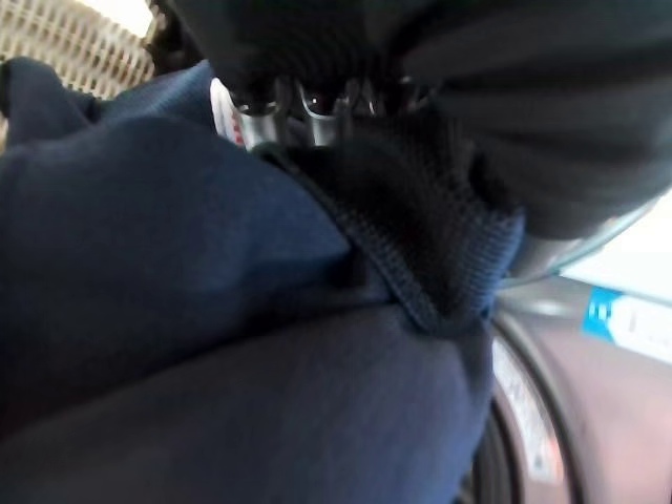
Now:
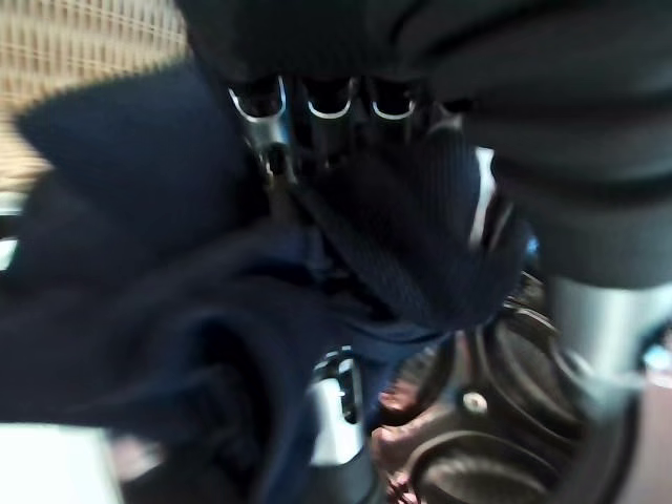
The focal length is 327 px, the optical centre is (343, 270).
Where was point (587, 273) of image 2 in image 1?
on the gripper
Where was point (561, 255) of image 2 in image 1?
on the gripper
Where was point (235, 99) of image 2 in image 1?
moved
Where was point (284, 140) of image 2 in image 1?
moved
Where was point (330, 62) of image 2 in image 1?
on the gripper
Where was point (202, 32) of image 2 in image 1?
on the gripper
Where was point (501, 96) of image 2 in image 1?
on the gripper
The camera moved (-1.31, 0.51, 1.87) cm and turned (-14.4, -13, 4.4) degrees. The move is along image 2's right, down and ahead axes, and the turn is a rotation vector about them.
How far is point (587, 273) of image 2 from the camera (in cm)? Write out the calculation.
Same point in image 1: it moves with the camera, so can't triangulate
Estimated depth ~ 8.7 cm
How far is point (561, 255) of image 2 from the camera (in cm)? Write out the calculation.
Same point in image 1: it moves with the camera, so can't triangulate
Estimated depth ~ 8.1 cm
